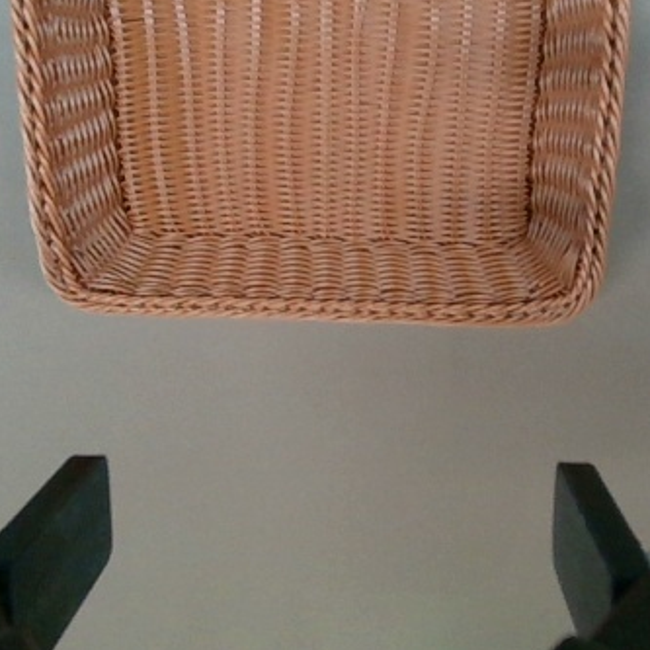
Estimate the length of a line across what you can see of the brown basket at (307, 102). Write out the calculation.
Actual size: about 34.2 cm
Opposite edges: (21, 97), (617, 115)
Apparent size = sqrt((617 - 21)^2 + (115 - 97)^2) = 596 px
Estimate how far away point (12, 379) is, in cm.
55.0
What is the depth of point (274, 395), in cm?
55.4
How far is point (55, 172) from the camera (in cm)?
45.4
